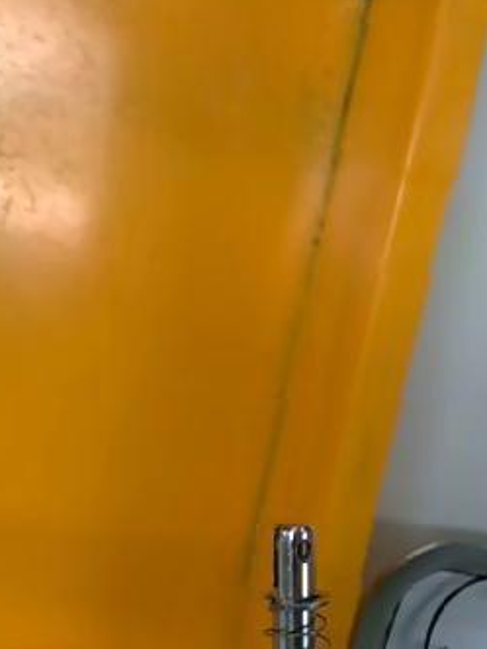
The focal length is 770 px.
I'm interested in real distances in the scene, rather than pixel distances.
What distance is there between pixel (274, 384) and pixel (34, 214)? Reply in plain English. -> 10.2 centimeters or so.
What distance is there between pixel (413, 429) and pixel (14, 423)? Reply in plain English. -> 14.8 centimeters or so.
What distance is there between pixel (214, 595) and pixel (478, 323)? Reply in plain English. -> 14.6 centimeters or so.
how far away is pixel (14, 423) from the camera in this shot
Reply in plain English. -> Around 27.4 centimeters.
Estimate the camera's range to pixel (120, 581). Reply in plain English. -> It's 28.4 centimeters away.
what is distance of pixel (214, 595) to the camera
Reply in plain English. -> Maybe 29.0 centimeters.
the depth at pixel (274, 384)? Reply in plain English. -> 28.5 centimeters from the camera.
